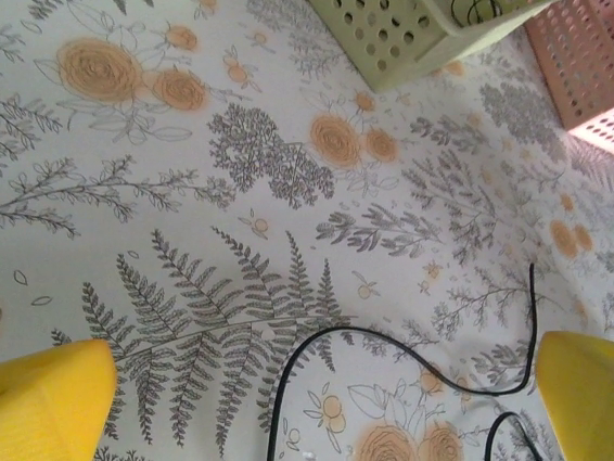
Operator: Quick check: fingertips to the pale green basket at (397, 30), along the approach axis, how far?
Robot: Approximately 24.8 cm.
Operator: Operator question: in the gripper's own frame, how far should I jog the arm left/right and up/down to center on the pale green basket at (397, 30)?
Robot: Right 5.4 cm; up 5.1 cm.
